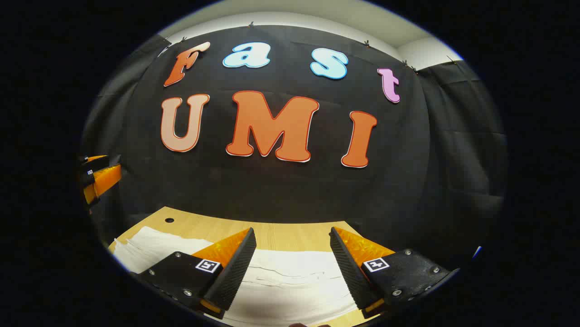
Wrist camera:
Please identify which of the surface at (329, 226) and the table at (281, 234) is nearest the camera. table at (281, 234)
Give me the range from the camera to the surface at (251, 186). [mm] 610
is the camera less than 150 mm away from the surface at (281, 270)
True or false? False
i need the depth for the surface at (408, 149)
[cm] 69.1
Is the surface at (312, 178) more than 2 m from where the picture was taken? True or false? False
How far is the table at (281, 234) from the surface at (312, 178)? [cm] 32.0
